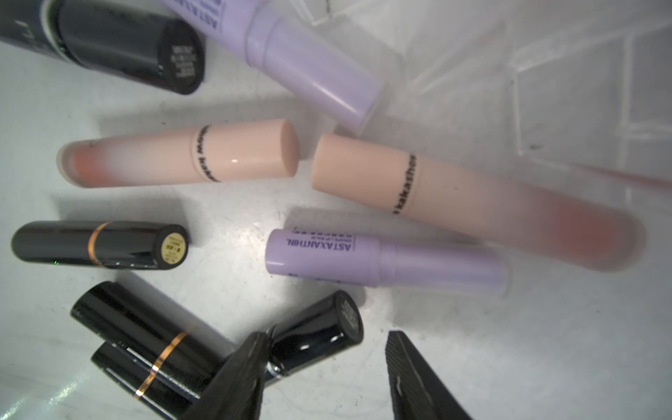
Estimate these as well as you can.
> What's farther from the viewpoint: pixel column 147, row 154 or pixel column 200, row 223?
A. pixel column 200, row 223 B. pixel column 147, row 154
A
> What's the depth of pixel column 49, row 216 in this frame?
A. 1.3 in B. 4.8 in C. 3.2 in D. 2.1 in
B
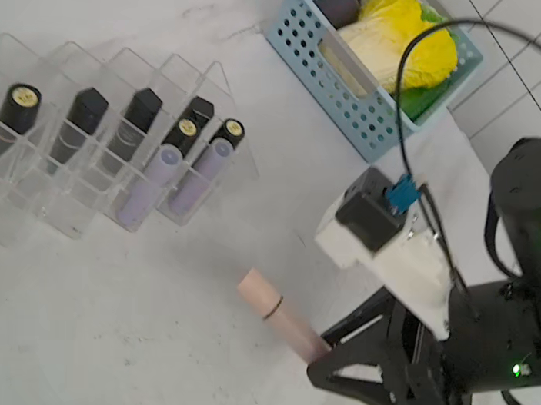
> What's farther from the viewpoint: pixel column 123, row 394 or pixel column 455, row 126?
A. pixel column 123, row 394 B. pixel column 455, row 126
B
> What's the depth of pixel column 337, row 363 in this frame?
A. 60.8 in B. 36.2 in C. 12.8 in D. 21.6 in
C
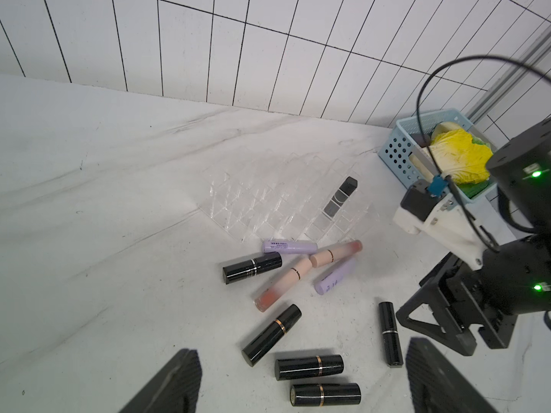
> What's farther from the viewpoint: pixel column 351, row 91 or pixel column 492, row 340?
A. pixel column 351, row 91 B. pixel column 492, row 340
A
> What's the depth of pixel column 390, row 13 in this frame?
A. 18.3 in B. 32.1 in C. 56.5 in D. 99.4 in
A
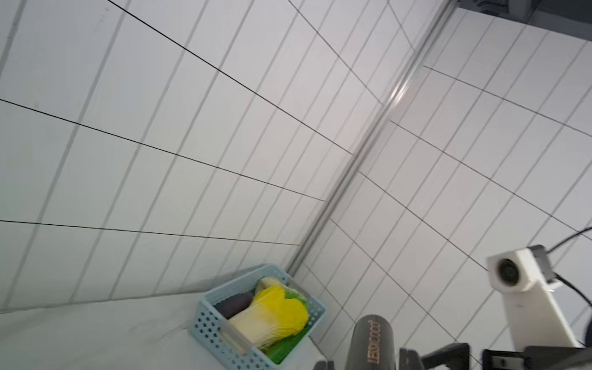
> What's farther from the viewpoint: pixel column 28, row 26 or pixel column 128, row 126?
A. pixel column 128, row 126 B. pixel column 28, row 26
A
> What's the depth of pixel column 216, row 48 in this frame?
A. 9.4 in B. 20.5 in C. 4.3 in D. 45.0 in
B
